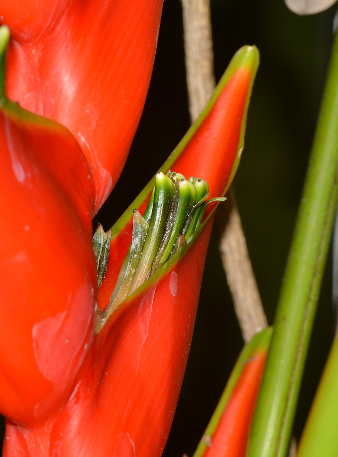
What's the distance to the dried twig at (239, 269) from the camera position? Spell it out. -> Twenty-two centimetres.
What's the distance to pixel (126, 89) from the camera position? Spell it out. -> Fourteen centimetres.
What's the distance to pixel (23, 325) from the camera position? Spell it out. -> Twelve centimetres.
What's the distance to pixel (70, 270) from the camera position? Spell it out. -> Twelve centimetres.
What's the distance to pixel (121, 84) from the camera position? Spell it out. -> Fourteen centimetres.
